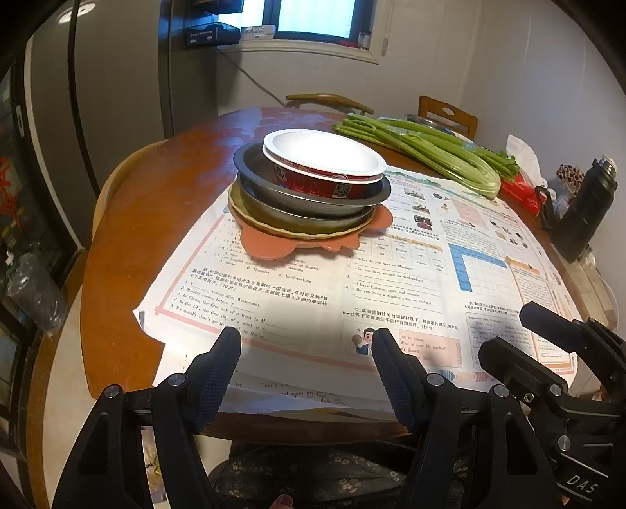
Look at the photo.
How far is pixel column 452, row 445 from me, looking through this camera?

4.3 cm

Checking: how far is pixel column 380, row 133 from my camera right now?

46.7 cm

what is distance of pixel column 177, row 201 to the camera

26.3 cm

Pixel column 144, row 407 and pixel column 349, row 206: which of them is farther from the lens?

pixel column 349, row 206

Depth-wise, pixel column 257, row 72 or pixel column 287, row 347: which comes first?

pixel column 287, row 347

